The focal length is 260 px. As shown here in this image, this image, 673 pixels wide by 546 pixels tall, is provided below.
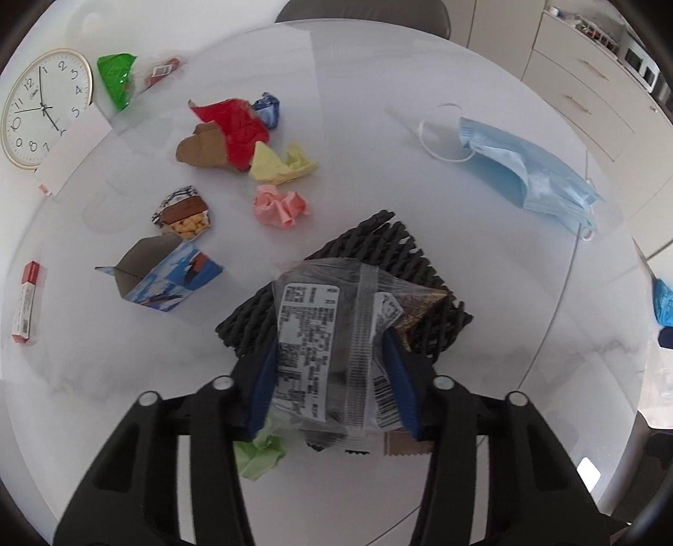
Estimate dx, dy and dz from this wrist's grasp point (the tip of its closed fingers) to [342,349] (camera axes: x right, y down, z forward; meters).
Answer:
(0.005, -0.004, -0.027)

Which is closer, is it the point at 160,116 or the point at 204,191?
the point at 204,191

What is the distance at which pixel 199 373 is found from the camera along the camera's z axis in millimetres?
151

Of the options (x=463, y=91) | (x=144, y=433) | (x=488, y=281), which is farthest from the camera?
(x=463, y=91)

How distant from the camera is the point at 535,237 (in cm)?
16.4

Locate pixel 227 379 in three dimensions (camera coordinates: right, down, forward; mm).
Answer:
(-34, 35, 76)

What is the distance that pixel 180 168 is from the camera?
0.22 meters

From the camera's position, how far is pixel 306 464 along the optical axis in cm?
12.7

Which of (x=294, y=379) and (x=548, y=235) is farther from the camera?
(x=548, y=235)

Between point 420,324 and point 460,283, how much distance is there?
0.05m

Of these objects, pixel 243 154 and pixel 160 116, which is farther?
pixel 160 116

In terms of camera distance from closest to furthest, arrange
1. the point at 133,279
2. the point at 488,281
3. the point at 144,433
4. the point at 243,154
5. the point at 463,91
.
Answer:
1. the point at 144,433
2. the point at 133,279
3. the point at 488,281
4. the point at 243,154
5. the point at 463,91

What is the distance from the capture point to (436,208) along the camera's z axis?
17.9cm

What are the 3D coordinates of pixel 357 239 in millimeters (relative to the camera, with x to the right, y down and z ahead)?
(16, -21, 152)

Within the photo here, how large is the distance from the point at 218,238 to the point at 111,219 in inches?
6.87

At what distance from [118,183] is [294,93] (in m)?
0.25

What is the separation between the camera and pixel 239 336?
139 millimetres

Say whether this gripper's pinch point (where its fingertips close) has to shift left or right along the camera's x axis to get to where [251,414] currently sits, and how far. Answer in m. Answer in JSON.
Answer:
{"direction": "left", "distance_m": 0.023}

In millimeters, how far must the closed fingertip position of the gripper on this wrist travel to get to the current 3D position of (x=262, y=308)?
43

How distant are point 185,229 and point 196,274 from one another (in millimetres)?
47

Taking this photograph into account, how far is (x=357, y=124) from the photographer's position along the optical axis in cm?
21.9

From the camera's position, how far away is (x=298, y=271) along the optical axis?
132 mm

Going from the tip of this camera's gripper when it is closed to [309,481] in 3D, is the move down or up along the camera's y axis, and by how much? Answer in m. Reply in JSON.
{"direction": "down", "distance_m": 0.094}

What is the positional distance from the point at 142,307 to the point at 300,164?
6.91 inches

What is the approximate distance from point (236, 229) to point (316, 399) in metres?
0.14

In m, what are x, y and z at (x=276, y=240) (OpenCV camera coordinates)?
(-0.038, -0.024, 0.180)

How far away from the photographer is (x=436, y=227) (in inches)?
6.83
